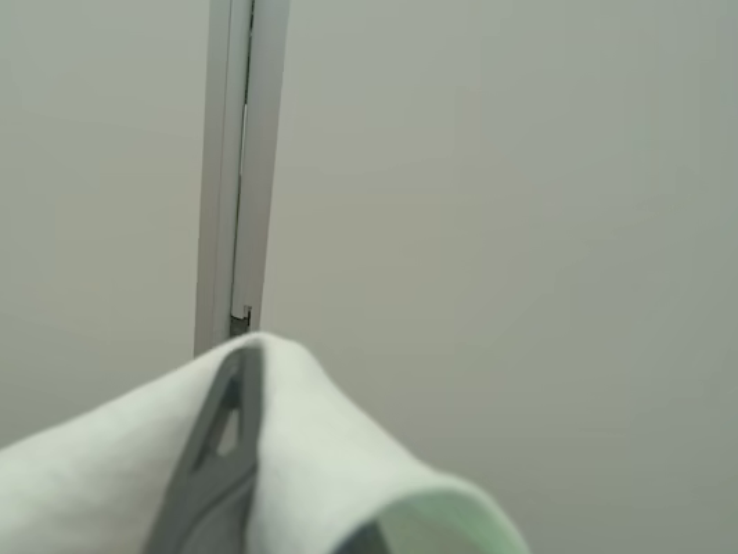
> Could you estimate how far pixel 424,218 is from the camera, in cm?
Maybe 64.5 cm.
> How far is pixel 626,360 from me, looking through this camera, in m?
About 0.675 m from the camera.
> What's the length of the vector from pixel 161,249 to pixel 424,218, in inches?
They're about 10.1 in apart.
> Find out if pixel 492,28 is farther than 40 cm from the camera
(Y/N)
Y
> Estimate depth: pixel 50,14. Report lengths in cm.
60.4 cm from the camera.
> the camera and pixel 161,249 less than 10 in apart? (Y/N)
N
